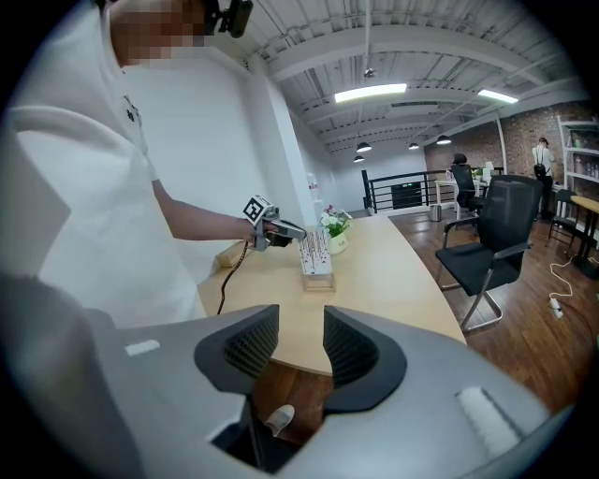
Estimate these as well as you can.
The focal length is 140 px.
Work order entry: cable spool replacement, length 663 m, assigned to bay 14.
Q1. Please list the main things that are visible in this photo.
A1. The photo shows a gripper, a person in a white shirt, a wooden table, a potted plant, office chairs, shelves and ceiling lights.

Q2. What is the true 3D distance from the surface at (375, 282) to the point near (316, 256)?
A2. approximately 19.4 cm

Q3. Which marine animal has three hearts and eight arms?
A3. The octopus

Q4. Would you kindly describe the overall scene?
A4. The scene is an indoor office space with white walls, a brick wall and a wooden floor. A person in the foreground is reaching over a light wooden table with a hand-held device. Further back, there are office chairs, a railing and another person standing near some shelves.

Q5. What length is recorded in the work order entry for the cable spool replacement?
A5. The recorded length is 663 m.

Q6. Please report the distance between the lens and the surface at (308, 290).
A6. approximately 42.3 cm

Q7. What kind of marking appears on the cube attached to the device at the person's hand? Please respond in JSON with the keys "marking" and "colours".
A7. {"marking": "square fiducial-style pattern", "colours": ["black", "white"]}

